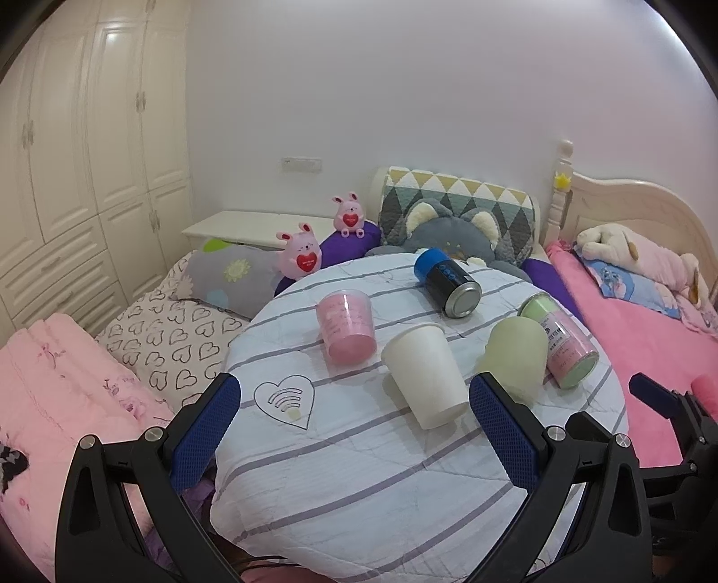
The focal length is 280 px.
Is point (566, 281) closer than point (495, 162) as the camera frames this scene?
Yes

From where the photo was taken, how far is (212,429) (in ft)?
0.267

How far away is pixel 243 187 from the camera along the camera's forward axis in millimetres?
1549

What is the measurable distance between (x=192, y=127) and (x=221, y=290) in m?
1.316

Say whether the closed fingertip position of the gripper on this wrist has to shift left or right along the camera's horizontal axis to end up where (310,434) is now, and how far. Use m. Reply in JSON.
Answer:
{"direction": "left", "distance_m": 0.039}

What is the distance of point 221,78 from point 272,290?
1422mm

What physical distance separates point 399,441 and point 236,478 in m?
0.154

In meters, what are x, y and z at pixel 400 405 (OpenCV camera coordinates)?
(0.048, 0.112, 0.262)

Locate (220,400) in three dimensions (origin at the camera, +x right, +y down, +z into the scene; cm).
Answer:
(-4.9, 3.9, 8.9)

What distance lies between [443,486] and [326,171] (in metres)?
1.418

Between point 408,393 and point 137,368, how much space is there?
0.992 m

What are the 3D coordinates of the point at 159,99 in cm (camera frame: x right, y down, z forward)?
(-125.2, -126.4, 110.3)

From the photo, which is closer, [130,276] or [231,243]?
[231,243]

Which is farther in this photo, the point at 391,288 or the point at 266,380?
the point at 391,288

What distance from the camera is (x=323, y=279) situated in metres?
0.464

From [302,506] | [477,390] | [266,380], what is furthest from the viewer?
[266,380]

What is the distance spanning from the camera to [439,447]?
0.220m

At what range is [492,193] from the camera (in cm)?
100.2

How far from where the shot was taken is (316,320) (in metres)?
0.371

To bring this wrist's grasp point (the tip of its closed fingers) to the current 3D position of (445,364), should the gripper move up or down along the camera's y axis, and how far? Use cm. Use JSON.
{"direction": "down", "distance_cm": 2.9}

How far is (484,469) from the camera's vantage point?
0.194 meters

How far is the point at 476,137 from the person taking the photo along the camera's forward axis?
98.9 cm

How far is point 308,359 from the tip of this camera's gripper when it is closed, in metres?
0.191

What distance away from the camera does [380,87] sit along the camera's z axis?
1.008 metres

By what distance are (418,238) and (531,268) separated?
17.78 inches

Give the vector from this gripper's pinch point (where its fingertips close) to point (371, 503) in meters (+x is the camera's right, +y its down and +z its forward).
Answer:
(0.015, 0.133, 0.045)

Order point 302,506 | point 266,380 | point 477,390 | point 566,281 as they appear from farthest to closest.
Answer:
point 566,281
point 266,380
point 302,506
point 477,390
